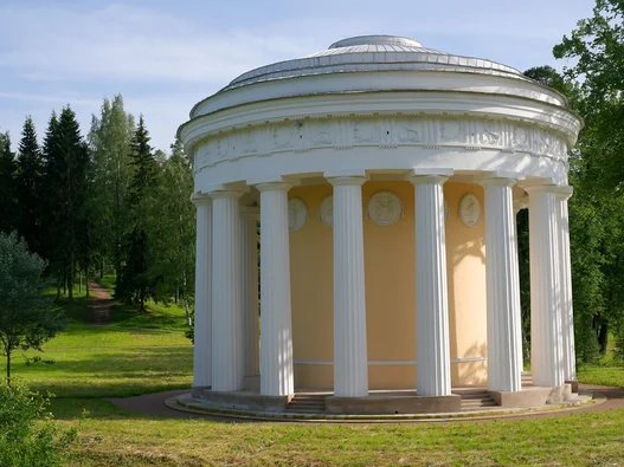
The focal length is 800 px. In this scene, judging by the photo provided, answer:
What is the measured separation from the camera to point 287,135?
21.6 m

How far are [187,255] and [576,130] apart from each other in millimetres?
33689

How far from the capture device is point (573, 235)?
3609cm

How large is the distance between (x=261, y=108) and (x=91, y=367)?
840 inches

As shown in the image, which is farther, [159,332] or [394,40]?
[159,332]

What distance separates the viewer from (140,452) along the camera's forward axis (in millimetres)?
15171

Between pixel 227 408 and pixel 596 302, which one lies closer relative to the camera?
pixel 227 408

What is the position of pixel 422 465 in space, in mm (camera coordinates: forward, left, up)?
(13666, -1888, -3979)

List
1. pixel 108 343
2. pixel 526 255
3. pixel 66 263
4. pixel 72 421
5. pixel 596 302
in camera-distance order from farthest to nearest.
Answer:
pixel 66 263 → pixel 108 343 → pixel 526 255 → pixel 596 302 → pixel 72 421

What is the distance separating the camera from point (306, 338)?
2409 centimetres

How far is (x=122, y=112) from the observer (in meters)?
79.7

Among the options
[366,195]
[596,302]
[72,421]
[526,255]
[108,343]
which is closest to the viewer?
[72,421]

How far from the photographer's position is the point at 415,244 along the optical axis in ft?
73.3

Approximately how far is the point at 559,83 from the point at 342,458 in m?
17.7

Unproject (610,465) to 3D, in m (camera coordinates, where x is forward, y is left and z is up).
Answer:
(12.96, -4.85, -3.77)

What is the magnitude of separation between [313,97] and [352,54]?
2.57m

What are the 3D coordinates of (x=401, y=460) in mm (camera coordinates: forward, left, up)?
(14001, -1581, -3994)

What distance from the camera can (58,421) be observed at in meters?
19.6

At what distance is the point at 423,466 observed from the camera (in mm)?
13596

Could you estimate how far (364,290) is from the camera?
20.8m

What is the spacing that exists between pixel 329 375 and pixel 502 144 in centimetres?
827

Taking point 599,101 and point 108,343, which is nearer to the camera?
point 599,101

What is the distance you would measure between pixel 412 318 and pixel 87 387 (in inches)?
520
